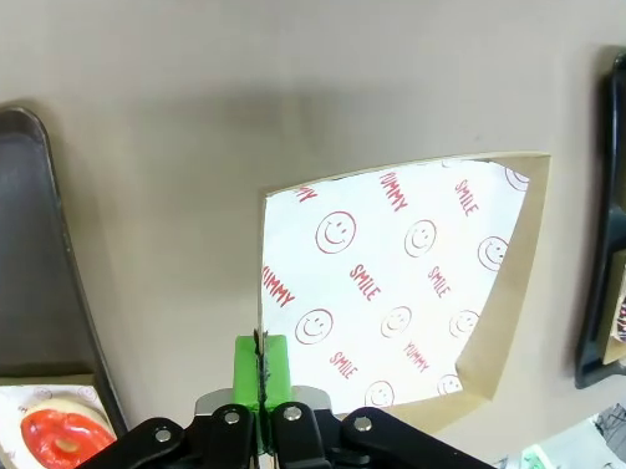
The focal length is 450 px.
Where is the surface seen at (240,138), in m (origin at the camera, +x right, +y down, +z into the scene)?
(-0.052, -0.070, 0.320)

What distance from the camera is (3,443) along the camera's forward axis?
0.318 meters

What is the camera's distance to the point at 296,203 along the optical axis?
155mm

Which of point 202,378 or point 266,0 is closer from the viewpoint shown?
point 266,0

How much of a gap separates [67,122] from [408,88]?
0.260m

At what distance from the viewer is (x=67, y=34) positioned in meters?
0.266

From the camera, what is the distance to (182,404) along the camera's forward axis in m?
0.381

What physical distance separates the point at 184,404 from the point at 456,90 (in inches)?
14.24

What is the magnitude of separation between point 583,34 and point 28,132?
0.495m

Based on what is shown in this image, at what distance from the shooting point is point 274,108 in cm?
31.9

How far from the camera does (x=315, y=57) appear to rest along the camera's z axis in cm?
31.4

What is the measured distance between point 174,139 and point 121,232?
3.22 inches

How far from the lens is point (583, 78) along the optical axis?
372 millimetres

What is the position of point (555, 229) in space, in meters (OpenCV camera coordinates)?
(0.248, -0.004, 0.416)

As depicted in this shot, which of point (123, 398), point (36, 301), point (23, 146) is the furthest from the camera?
point (123, 398)

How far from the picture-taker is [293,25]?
11.92 inches

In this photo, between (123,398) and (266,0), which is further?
(123,398)
